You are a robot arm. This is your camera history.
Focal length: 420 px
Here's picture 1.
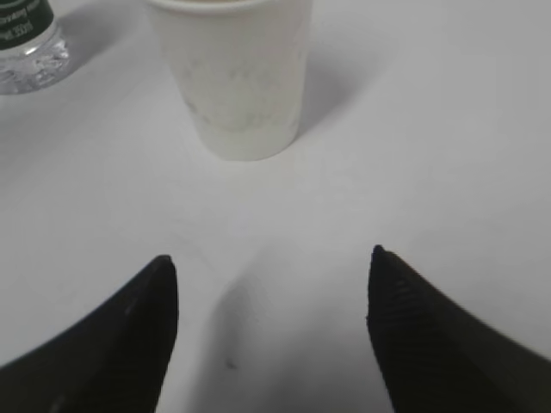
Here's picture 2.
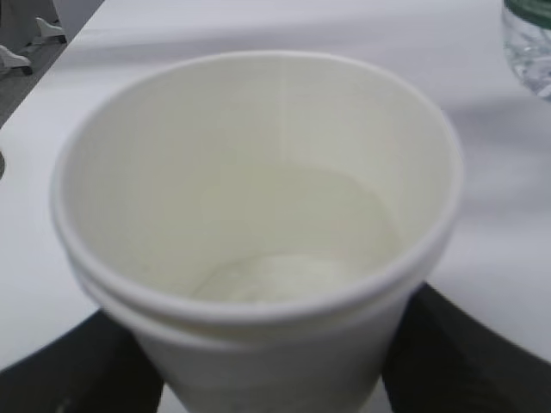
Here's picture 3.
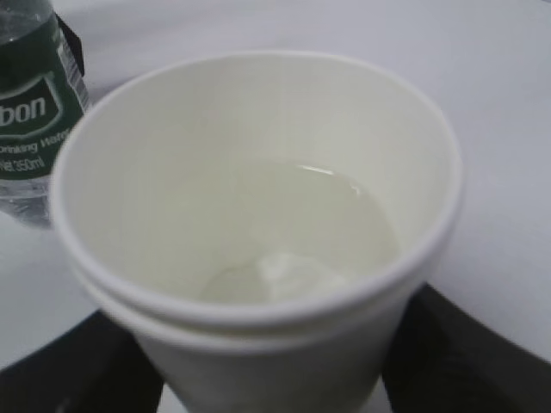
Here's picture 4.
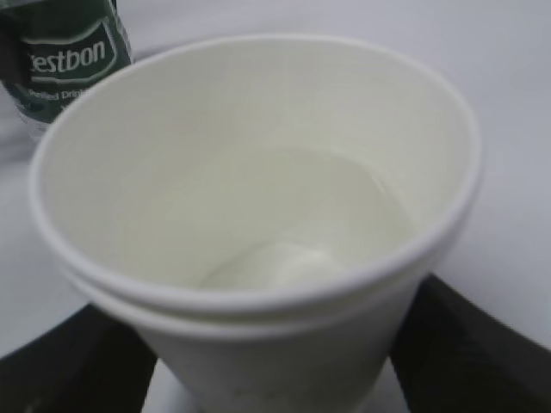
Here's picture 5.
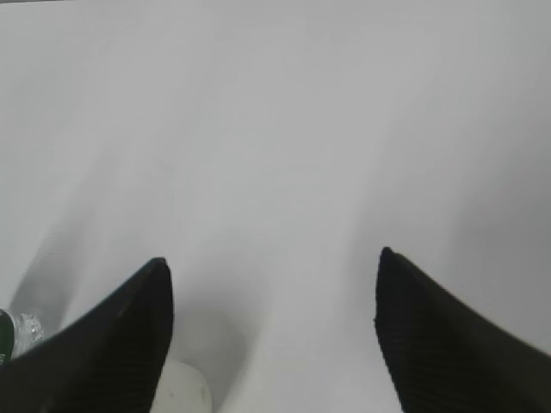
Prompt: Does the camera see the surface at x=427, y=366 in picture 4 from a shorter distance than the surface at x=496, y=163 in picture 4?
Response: Yes

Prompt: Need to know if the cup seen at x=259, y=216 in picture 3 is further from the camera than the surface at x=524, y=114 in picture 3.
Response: No

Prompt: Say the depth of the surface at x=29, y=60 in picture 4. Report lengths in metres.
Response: 0.131

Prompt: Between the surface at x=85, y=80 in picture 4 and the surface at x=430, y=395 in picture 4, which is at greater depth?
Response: surface at x=85, y=80 in picture 4

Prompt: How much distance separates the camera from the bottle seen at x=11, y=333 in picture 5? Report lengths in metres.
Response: 0.283

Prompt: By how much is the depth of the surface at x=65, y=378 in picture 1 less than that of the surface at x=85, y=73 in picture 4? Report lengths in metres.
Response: 0.071

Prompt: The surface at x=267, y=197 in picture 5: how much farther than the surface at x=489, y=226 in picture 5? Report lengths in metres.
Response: 0.064

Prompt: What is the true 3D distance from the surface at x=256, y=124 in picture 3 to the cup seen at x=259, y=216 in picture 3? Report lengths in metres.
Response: 0.031

